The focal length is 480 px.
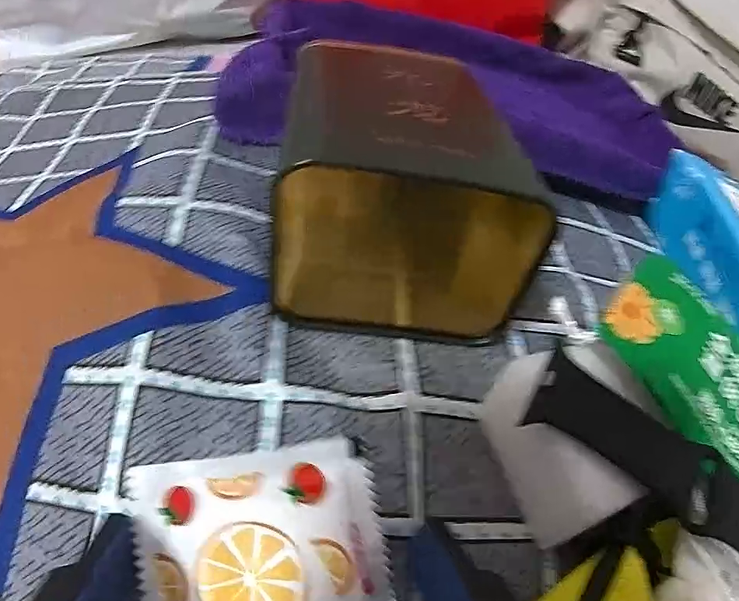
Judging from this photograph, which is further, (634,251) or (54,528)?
(634,251)

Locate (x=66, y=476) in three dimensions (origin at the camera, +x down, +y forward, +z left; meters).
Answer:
(0.045, 0.103, 0.081)

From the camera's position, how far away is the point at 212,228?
173 mm

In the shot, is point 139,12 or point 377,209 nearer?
point 377,209

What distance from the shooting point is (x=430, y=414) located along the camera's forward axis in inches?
5.57

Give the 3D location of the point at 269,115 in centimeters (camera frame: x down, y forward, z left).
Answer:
(-9.2, 21.8, 4.4)

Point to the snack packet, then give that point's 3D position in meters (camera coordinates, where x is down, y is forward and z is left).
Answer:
(275, 581), at (0.065, 0.096, 0.020)

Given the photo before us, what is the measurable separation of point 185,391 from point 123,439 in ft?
0.08

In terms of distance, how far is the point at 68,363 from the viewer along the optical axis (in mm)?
126

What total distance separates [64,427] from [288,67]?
200mm

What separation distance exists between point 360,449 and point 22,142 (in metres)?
0.25

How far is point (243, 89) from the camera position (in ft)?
0.69

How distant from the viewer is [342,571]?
10.2 centimetres

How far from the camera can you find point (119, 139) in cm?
22.1

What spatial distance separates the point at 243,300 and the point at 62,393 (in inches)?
2.60

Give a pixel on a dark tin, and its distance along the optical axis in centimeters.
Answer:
(408, 211), 12.5 centimeters

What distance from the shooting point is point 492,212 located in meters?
0.12

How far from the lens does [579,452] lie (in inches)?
4.33

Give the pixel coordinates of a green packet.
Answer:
(726, 421)

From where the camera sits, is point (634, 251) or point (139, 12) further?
point (139, 12)
